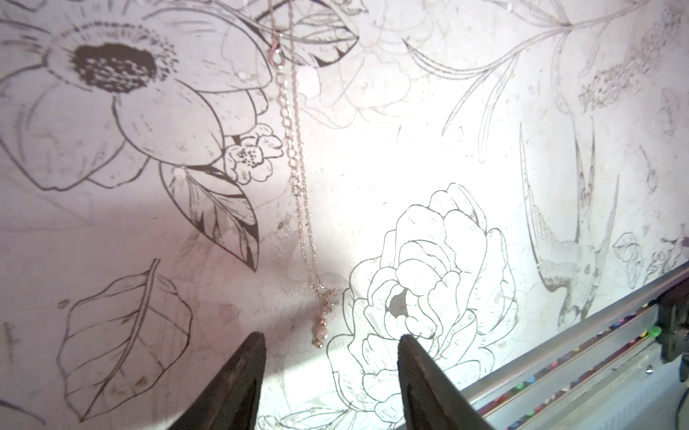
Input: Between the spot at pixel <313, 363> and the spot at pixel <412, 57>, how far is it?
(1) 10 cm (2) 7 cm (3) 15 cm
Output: (3)
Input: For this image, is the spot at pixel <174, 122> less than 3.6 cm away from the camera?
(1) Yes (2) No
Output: (2)
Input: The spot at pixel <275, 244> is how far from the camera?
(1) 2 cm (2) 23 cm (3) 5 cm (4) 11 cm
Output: (4)
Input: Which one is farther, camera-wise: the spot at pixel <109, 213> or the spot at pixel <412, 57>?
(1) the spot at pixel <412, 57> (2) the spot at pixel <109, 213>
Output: (1)
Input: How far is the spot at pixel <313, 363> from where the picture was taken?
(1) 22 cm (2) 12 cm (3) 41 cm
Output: (2)
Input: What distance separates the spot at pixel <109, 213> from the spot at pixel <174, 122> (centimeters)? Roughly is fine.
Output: 4 cm
